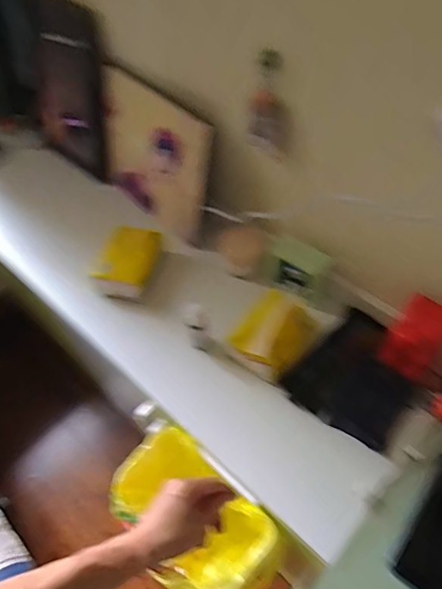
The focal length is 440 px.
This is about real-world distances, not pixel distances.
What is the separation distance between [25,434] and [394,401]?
45.69 inches

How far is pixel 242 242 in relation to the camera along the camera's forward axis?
0.825 metres

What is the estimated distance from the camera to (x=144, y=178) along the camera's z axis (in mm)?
919

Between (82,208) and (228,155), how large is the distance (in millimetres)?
595

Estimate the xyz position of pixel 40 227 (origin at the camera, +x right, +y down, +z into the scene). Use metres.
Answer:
(-0.486, -0.178, 1.207)

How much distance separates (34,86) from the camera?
1.153 meters

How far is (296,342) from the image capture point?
0.709 meters

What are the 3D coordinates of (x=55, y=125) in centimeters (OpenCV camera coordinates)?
(-40.5, -41.2, 111.1)

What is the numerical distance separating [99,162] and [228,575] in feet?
3.150

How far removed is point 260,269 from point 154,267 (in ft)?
0.673

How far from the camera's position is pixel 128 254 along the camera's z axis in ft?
2.752

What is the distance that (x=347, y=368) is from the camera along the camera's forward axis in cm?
68.5

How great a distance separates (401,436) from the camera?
0.631 metres

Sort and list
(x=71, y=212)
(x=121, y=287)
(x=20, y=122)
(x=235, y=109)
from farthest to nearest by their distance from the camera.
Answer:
1. (x=71, y=212)
2. (x=20, y=122)
3. (x=121, y=287)
4. (x=235, y=109)

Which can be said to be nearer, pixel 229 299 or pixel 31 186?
pixel 229 299

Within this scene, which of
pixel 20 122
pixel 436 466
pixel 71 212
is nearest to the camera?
pixel 436 466

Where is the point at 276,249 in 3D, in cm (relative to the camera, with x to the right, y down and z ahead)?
(10.2, -8.2, 79.9)

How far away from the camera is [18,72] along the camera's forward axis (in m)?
1.131

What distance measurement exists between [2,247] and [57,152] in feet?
1.033

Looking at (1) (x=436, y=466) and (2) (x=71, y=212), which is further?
(2) (x=71, y=212)

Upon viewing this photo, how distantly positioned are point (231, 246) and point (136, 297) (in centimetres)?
20.6

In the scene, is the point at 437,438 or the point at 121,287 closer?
the point at 437,438

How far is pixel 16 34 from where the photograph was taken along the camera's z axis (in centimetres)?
108.6
